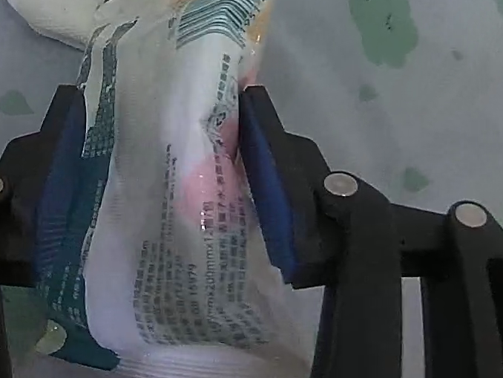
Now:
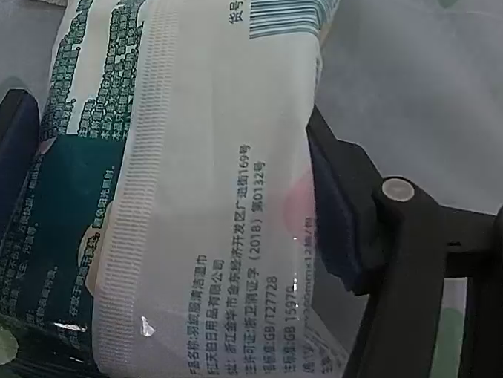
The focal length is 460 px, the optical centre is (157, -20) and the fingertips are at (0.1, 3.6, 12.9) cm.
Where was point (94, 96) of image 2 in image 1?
[93, 124]
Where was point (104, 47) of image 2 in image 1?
[100, 81]
